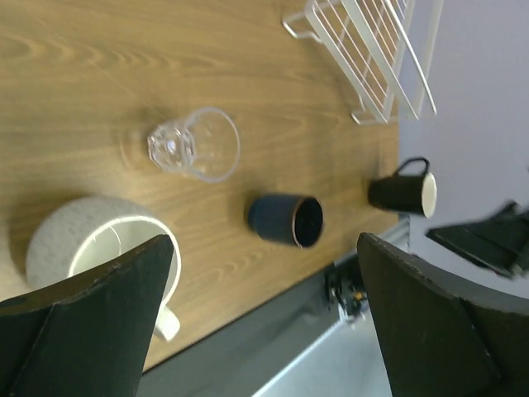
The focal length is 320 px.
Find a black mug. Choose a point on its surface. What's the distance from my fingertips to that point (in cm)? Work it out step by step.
Where the fingertips would meet: pixel (262, 237), depth ≈ 14.9 cm
Black mug: pixel (401, 192), depth ≈ 61.4 cm
Forward = object depth − fingertip depth = 61.4 − 14.9 = 46.5 cm
Right of the fingertips ≈ 26.0 cm
Down from the fingertips ≈ -3.1 cm
Total distance = √(forward² + right² + down²) = √(46.5² + 26.0² + (-3.1)²) = 53.4 cm
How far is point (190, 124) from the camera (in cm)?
34.3
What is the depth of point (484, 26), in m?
0.67
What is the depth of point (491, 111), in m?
0.69
